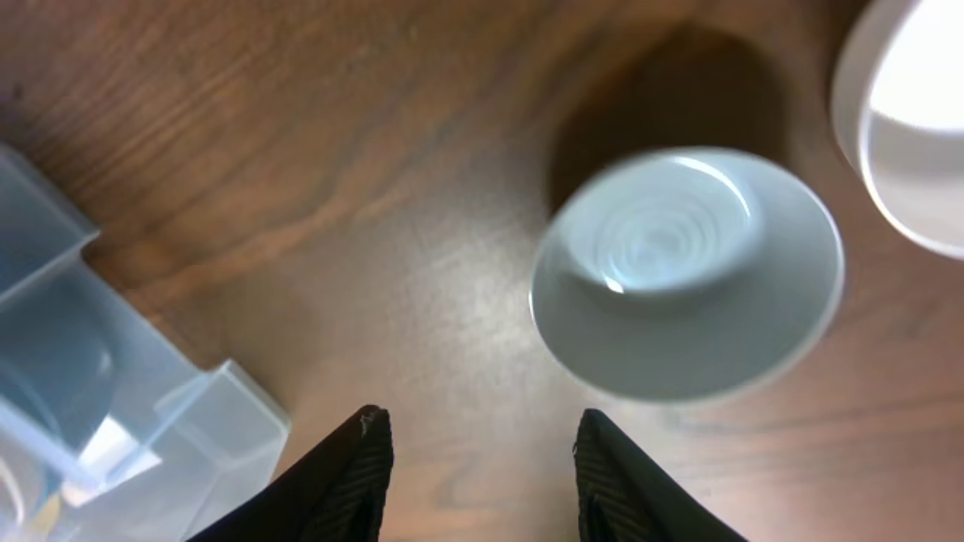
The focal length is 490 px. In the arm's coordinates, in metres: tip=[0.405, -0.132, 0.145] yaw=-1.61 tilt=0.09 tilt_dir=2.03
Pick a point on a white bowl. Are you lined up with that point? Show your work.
White bowl: at (678, 336)
Where the gripper would land: (506, 194)
Gap right in the image ≈ 0.090 m
Gap up in the image ≈ -0.068 m
Image right, in the arm's axes = (cos(yaw), sin(yaw)) = (cos(-1.61), sin(-1.61)) = (-0.039, -0.999)
Image up, in the arm's axes = (-sin(yaw), cos(yaw)) = (0.999, -0.039)
Move = gap right × image right + gap up × image up = 0.090 × (-0.039, -0.999) + (-0.068) × (0.999, -0.039) = (-0.071, -0.087) m
Target = tip + move = (0.405, -0.132) + (-0.071, -0.087) = (0.334, -0.219) m
Distance to move = √((-0.071)² + (-0.087)²) = 0.112 m
Lined up (within 0.02 m)? 0.112 ≥ 0.02, so no
